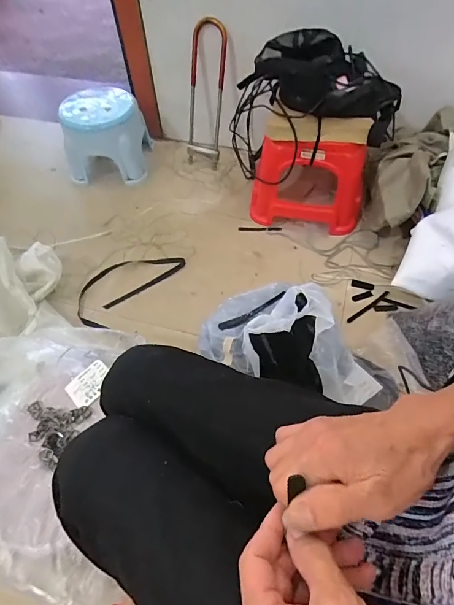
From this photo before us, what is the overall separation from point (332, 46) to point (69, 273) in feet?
2.847

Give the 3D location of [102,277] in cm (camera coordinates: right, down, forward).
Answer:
(-33.2, -6.6, 100.2)

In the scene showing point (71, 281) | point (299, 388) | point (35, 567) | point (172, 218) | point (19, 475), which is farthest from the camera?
point (172, 218)

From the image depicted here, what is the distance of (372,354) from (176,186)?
79.9 centimetres

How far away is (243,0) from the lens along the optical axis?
38.19 inches

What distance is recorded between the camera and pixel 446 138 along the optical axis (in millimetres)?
1030

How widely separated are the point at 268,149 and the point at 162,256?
0.405 meters

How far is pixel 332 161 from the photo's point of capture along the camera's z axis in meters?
0.951

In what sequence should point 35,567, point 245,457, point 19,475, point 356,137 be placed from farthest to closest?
point 356,137
point 19,475
point 35,567
point 245,457

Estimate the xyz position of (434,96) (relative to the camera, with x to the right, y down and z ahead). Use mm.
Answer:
(684, -682, 1244)

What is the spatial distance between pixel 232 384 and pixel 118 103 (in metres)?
1.082

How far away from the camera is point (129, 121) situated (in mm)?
1136

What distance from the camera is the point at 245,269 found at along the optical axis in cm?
105.0

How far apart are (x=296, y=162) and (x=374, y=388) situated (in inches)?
23.13

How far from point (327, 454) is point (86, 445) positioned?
0.238 m

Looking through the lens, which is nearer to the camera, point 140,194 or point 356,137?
point 356,137

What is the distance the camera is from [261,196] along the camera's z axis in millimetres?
1095

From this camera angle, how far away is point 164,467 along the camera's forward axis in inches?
13.66

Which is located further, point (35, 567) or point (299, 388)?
point (35, 567)

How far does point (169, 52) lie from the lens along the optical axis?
45.57 inches

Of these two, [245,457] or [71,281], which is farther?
[71,281]

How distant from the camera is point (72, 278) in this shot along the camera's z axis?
3.380 ft

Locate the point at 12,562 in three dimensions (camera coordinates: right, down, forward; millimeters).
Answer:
(-287, 349, 504)
